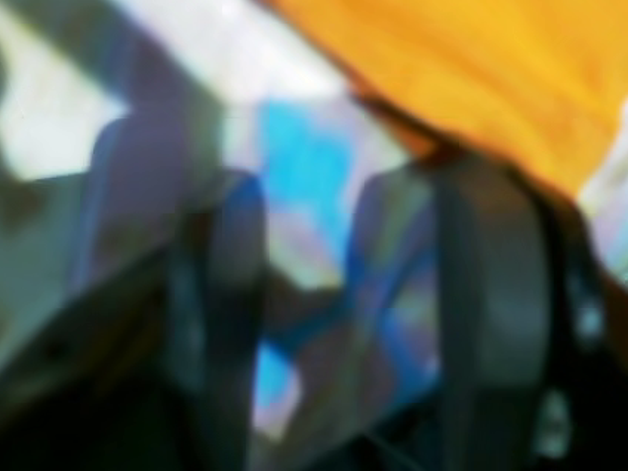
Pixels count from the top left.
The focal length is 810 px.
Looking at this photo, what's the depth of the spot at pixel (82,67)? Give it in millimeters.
Around 100 mm

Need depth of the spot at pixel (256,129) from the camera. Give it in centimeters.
Around 10.7 cm

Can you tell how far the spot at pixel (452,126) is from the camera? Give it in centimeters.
Around 11.3 cm

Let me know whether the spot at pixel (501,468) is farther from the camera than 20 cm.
No

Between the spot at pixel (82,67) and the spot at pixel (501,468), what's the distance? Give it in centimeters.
Around 6.7 cm

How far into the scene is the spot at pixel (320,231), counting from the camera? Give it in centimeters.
Around 11.5 cm

